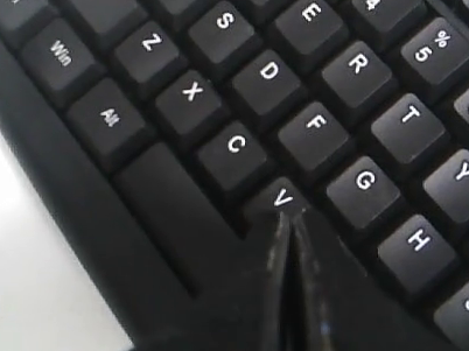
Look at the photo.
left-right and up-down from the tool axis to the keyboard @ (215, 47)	Left 2 cm and up 4 cm.
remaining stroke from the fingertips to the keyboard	5 cm.
